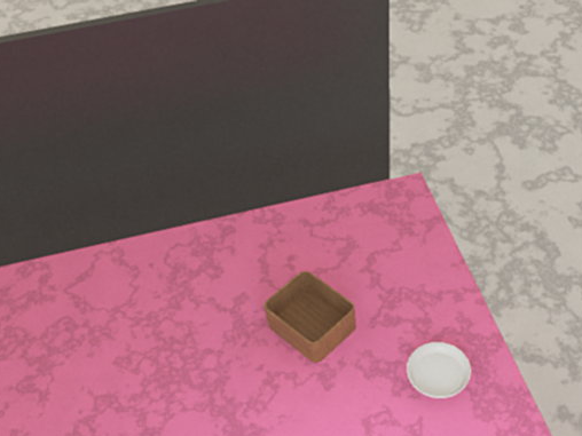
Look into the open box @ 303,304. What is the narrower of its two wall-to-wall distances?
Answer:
About 9 cm.
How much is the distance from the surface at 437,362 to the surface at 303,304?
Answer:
About 24 cm.
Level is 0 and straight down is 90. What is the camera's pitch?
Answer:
About 46°.
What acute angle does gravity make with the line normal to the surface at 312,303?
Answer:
About 0°.
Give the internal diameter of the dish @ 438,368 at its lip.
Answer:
About 9 cm.
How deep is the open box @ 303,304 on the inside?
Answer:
About 5 cm.
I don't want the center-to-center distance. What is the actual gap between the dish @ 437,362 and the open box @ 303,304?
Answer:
About 10 cm.
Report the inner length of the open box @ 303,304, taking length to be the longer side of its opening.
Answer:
About 11 cm.
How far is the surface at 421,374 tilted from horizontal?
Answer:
About 0°.
